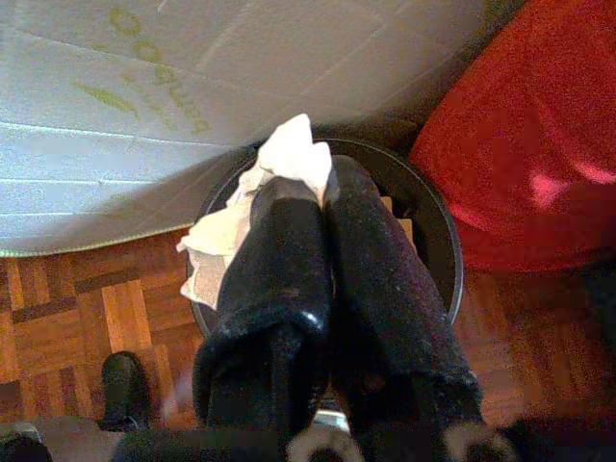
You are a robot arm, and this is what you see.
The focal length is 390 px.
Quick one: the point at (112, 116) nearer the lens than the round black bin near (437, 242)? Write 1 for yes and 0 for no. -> 1
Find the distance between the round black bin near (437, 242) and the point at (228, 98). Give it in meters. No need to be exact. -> Approximately 0.28 m.
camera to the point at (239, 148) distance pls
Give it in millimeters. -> About 412 mm.
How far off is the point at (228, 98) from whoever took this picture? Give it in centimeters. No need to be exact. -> The camera is 31 cm from the point at (228, 98).
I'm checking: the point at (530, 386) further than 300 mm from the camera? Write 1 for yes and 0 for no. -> 1
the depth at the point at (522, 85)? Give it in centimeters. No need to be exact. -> That's 25 cm.
